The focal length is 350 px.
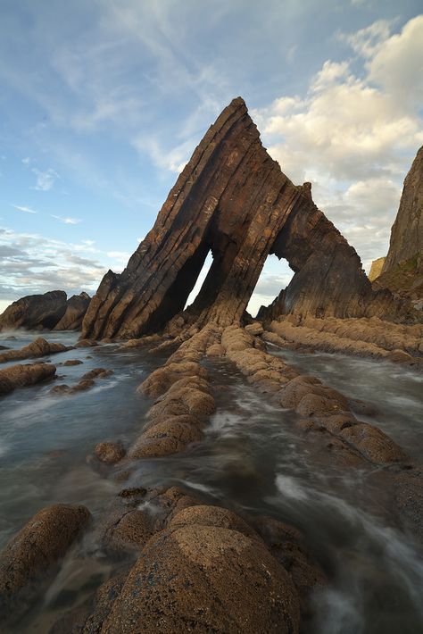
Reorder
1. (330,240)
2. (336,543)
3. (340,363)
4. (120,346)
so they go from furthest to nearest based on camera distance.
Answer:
1. (330,240)
2. (120,346)
3. (340,363)
4. (336,543)

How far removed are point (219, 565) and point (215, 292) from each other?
30844 mm

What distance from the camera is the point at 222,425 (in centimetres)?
714

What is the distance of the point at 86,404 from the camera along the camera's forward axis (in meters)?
9.45

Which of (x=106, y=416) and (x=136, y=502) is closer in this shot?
(x=136, y=502)

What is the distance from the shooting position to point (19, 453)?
6.30 m

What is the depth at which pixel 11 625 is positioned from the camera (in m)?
2.68

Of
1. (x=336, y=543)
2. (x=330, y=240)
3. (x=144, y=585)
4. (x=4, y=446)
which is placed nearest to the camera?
(x=144, y=585)

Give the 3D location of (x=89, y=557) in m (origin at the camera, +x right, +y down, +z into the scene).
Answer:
(-1.17, 2.32, 3.35)

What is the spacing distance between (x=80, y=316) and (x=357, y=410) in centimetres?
3312

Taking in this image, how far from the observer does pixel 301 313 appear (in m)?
30.8

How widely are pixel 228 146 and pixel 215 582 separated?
30.8 m

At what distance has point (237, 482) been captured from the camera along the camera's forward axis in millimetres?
4855

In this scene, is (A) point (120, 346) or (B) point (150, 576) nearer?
(B) point (150, 576)

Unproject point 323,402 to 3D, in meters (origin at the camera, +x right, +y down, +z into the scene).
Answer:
(2.39, 1.82, 7.41)

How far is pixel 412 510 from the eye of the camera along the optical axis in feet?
13.1

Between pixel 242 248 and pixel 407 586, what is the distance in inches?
1115

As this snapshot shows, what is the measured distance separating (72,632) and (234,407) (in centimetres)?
597

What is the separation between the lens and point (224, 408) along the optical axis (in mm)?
8234

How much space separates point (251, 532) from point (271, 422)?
4.01 metres

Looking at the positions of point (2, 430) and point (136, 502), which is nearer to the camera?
point (136, 502)

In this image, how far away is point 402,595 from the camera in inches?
119

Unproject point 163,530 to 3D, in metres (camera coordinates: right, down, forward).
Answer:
(-0.40, 1.80, 2.93)
